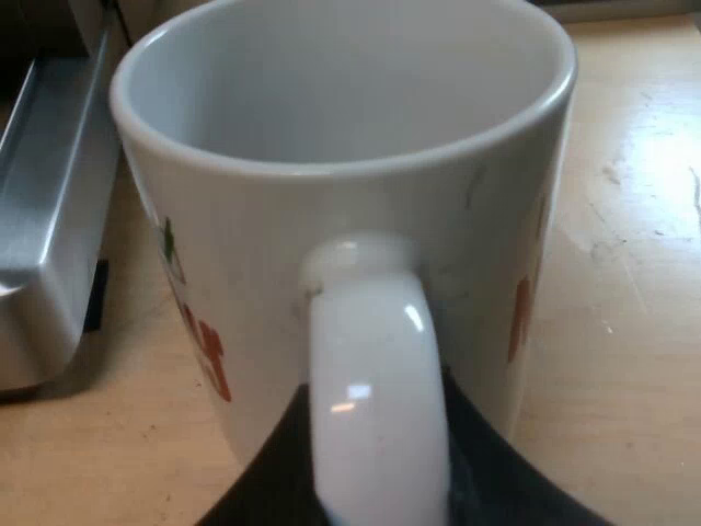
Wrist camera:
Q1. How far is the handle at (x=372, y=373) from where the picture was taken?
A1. Around 79 millimeters.

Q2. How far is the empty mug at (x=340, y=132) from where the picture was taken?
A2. Around 164 millimeters.

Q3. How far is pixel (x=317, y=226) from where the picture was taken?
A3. Around 96 millimeters.

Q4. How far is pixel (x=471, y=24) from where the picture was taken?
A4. Around 138 millimeters.

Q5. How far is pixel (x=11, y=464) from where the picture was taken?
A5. Around 222 millimeters.

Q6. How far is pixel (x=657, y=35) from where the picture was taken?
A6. Around 365 millimeters.

